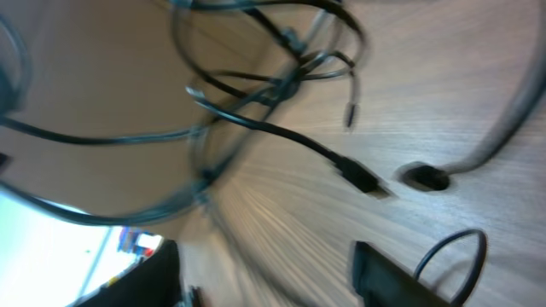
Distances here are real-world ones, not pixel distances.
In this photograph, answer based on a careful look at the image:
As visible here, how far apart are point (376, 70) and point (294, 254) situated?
24.3 cm

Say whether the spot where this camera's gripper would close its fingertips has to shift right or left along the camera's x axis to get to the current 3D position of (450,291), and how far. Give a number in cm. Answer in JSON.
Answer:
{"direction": "right", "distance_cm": 11.4}

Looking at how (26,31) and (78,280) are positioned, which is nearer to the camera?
(26,31)

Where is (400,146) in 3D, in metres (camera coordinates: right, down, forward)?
(0.120, -0.006, 0.255)

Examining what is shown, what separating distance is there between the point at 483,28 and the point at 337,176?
18.9 centimetres

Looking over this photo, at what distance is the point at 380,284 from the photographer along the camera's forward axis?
73 mm

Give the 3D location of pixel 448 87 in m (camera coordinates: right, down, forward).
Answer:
(0.152, -0.056, 0.235)

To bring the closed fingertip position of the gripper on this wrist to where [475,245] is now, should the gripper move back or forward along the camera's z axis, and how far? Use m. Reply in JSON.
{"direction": "forward", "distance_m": 0.077}

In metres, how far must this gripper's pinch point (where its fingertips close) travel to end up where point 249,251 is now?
0.362

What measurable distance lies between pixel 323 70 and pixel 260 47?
578 millimetres

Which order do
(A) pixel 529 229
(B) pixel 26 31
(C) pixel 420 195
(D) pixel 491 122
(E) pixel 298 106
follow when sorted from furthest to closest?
(B) pixel 26 31 > (E) pixel 298 106 > (C) pixel 420 195 > (D) pixel 491 122 > (A) pixel 529 229

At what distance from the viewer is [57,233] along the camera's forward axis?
208.8 cm

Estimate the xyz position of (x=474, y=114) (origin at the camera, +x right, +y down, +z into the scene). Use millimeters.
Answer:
(153, -29, 205)

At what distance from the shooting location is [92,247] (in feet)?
7.078

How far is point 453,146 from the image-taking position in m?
0.210

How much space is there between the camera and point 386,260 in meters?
0.077

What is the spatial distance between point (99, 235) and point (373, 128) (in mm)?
2468

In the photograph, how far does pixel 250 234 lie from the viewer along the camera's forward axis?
18.06 inches

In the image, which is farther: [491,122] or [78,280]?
[78,280]

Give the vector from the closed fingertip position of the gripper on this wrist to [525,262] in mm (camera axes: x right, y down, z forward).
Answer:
(138, 24, 53)

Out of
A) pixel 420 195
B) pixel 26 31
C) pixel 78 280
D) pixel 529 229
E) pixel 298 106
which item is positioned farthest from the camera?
pixel 78 280

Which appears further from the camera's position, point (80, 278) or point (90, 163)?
point (80, 278)

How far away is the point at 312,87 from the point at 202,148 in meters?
0.552

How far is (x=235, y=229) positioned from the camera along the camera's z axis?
0.519 metres

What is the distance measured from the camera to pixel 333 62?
444 millimetres

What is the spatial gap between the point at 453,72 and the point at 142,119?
0.843 metres

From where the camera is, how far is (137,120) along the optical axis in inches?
33.89
